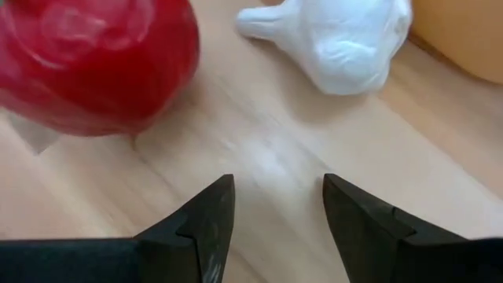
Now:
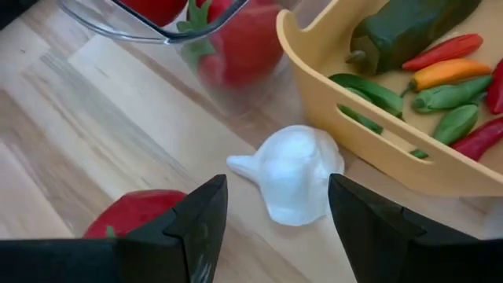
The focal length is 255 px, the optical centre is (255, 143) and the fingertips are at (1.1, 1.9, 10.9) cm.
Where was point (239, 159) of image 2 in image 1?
[257, 11]
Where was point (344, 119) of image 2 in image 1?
out of view
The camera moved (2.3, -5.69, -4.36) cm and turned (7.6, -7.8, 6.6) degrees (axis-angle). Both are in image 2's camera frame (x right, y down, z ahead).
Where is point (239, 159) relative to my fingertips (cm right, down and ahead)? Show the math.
Same point in image 1: (257, 11)
Lens distortion: small
With the camera's turn undone = (257, 11) rotated by (-7.6, 7.8, -6.6) degrees = (278, 49)
Parallax in y = 49 − 159 = -110 px
Pixels from centre = 49 − 143 = -94 px
Depth = (focal length × move down − pixels from centre × move ahead) ÷ parallax = (255 × (-5.69) − (-94) × (-4.36)) ÷ (-110) = (-1450.95 − 409.84) ÷ (-110) = -1860.79 ÷ (-110) = 16.9 cm
Right of the camera = (x − centre x) × depth ÷ focal length = (239 − 255) × 16.9 ÷ 255 = -1.1 cm
Down from the camera = (y − centre y) × depth ÷ focal length = (159 − 143) × 16.9 ÷ 255 = 1.1 cm
Offset = (right, down, depth) − fingertips = (-1.1, 1.1, 16.9) − (1.1, 1.9, 10.9) = (-2.2, -0.8, 6.0) cm
If I closed now, would that point be between the fingertips? no
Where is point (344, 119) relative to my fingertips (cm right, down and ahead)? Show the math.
Same point in image 1: out of view, so can't triangulate
Estimated depth ≈ 12.6 cm
Right of the camera = (x − centre x) × depth ÷ focal length = (344 − 255) × 12.6 ÷ 255 = 4.4 cm
Down from the camera = (y − centre y) × depth ÷ focal length = (119 − 143) × 12.6 ÷ 255 = -1.2 cm
Offset = (right, down, depth) − fingertips = (4.4, -1.2, 12.6) − (1.1, 1.9, 10.9) = (3.3, -3.1, 1.7) cm
If I closed now, would that point be between the fingertips? no
